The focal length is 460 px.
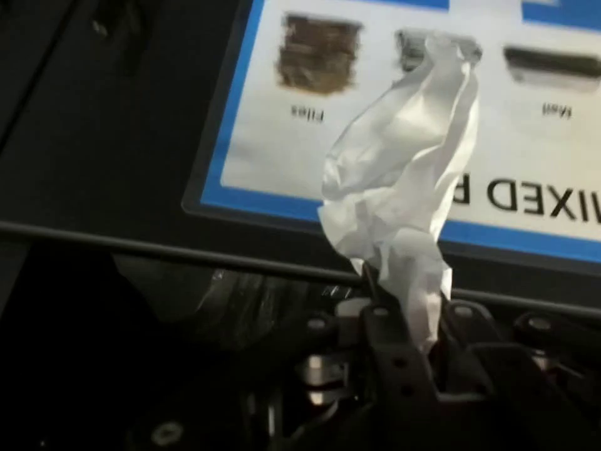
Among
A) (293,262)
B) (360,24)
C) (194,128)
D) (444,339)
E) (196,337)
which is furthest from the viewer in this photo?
(196,337)

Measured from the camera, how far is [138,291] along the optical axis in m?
0.346

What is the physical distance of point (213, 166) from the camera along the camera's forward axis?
223mm

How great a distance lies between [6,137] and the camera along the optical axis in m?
0.224

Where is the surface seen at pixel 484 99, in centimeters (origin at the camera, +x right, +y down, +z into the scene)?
(10.1, -6.9, 25.0)

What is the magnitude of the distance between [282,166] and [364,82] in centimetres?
7.0

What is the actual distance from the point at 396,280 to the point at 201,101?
153 millimetres

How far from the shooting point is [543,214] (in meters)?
0.221

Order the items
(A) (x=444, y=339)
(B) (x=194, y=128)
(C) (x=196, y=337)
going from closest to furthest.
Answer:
(A) (x=444, y=339) → (B) (x=194, y=128) → (C) (x=196, y=337)

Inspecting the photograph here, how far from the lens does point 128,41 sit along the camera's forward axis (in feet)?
0.828

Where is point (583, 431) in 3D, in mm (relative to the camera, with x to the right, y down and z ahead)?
(47, 34, 75)

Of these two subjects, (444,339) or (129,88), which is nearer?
(444,339)

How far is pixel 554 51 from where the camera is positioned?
10.55 inches

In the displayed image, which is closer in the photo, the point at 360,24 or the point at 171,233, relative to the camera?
the point at 171,233

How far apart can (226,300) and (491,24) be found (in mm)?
393

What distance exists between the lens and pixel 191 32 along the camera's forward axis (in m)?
0.258

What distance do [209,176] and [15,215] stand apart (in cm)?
8.6

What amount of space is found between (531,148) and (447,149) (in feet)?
0.409

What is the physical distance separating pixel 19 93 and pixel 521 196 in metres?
0.256

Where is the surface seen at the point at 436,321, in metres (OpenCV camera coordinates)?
(0.038, 0.027, 0.126)

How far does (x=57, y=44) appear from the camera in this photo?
24.9cm

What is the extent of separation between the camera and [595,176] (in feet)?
0.762

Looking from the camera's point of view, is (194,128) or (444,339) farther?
(194,128)
